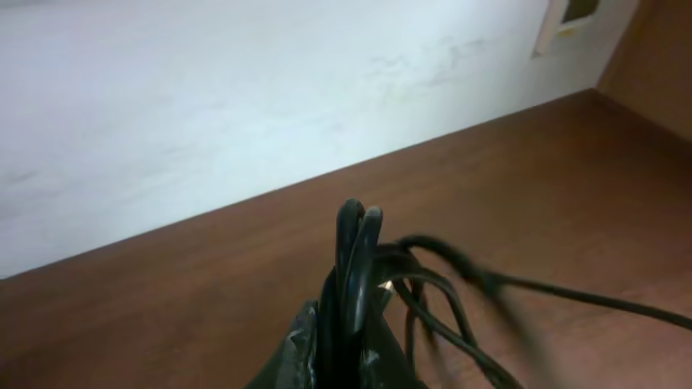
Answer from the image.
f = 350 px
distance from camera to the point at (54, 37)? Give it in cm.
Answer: 38.4 centimetres
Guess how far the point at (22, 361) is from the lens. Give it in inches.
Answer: 18.5 inches
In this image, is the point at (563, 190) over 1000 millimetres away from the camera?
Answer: no
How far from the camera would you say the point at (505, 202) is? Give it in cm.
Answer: 60.4 centimetres
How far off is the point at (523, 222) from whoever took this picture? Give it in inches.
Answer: 22.6 inches
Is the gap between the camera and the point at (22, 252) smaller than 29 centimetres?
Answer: no
